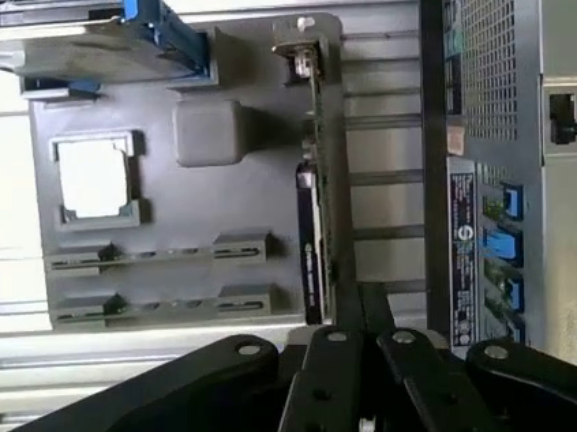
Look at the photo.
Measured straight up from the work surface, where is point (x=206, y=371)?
28.9 cm.
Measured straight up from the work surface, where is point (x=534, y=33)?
16.9 cm.
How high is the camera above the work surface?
38.2 cm.
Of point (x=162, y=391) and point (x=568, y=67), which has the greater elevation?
Point (x=162, y=391).
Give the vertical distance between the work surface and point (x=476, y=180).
2.1 cm.
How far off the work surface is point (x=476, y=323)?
1.9 cm.
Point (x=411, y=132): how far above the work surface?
0.0 cm.
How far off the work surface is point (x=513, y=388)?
28.9 cm.
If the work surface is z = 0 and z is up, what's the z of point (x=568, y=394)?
29.6 cm.
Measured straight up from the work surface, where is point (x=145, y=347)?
0.0 cm.
